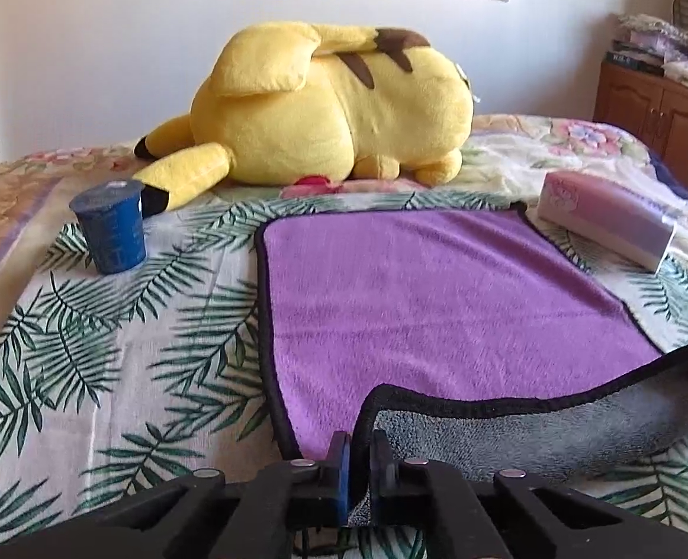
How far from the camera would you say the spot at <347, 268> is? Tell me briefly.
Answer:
Roughly 0.342 m from the viewpoint.
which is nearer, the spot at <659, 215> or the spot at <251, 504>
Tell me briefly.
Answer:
It looks like the spot at <251, 504> is nearer.
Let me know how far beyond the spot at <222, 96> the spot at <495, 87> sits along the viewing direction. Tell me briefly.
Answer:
1.080 m more distance.
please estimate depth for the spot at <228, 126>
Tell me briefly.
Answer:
Roughly 0.493 m.
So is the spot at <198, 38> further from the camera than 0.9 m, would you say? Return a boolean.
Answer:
True
